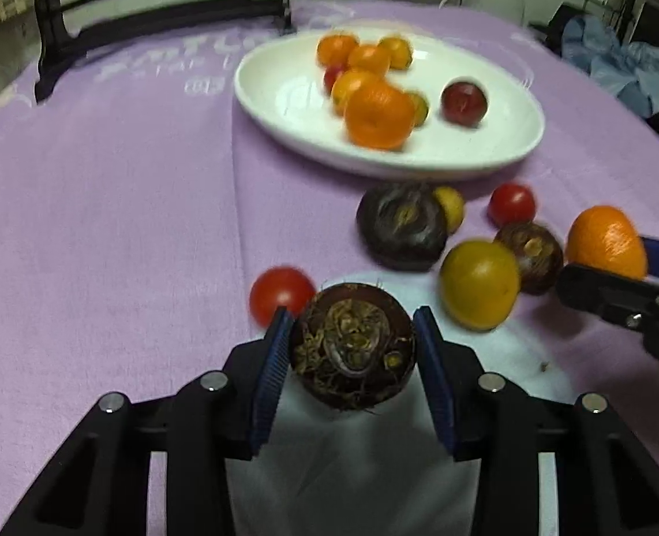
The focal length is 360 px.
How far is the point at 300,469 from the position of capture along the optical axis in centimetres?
12.0

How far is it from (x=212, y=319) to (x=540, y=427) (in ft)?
0.446

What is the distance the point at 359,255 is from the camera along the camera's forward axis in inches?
7.14

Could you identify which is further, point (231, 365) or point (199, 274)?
point (199, 274)

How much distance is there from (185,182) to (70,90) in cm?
28.1

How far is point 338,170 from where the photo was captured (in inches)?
8.64

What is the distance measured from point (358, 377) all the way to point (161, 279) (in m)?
0.115

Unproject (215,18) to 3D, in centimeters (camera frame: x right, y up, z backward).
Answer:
(-15.5, 31.5, -35.8)

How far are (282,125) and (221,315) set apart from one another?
4.33 inches

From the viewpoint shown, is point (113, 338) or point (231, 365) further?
point (113, 338)

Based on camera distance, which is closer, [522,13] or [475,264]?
[475,264]

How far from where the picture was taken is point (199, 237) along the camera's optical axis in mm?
182

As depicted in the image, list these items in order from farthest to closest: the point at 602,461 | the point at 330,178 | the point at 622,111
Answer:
the point at 622,111 > the point at 330,178 > the point at 602,461

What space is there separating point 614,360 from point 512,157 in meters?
0.135

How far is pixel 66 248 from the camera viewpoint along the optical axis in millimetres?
170

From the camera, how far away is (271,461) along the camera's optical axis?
12.1cm

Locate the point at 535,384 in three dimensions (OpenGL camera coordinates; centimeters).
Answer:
(9.4, -5.8, -14.0)

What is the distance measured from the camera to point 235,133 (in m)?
0.238

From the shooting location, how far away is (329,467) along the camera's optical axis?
0.396 ft

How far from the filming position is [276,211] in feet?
0.642

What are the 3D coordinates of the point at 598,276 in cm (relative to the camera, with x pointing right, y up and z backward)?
(9.8, -0.7, -10.3)

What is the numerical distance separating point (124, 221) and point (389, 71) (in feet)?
0.927

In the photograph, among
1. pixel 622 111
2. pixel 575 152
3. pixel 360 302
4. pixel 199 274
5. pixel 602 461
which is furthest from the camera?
pixel 622 111
